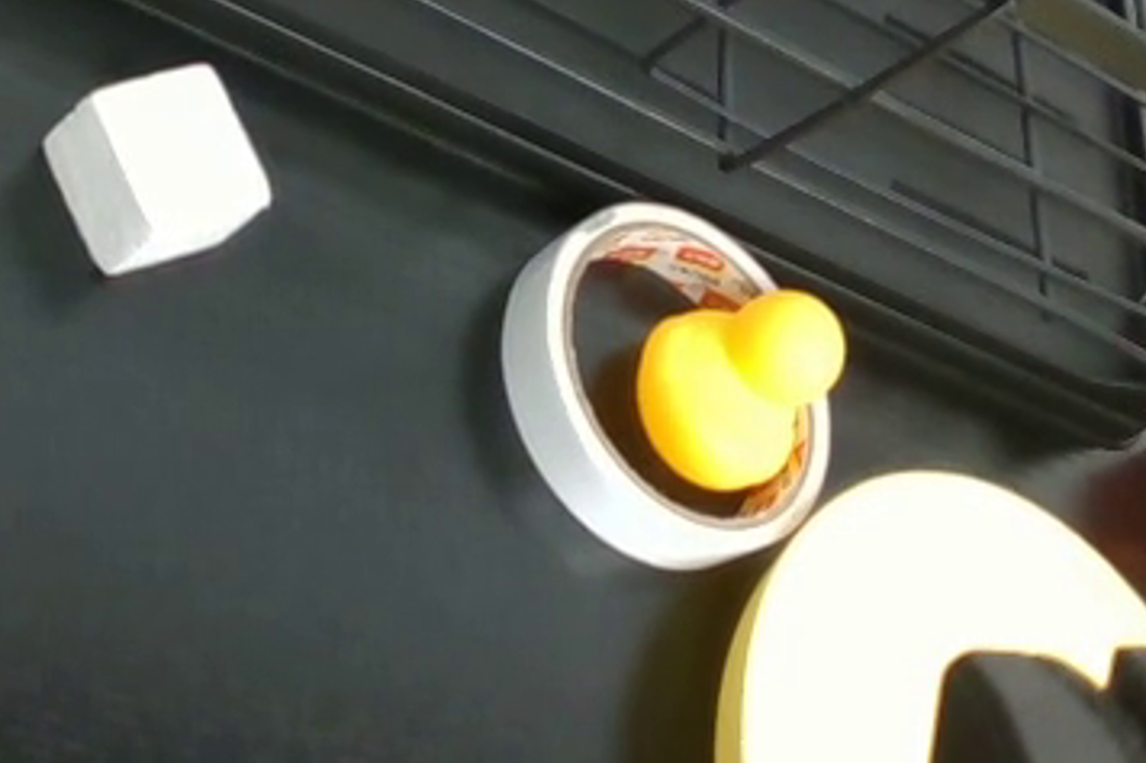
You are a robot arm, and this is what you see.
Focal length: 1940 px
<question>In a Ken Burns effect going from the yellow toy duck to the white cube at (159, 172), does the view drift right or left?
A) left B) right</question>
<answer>A) left</answer>
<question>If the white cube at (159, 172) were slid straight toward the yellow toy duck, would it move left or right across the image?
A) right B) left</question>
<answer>A) right</answer>
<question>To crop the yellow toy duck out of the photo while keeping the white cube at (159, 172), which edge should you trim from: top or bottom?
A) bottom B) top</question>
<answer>A) bottom</answer>
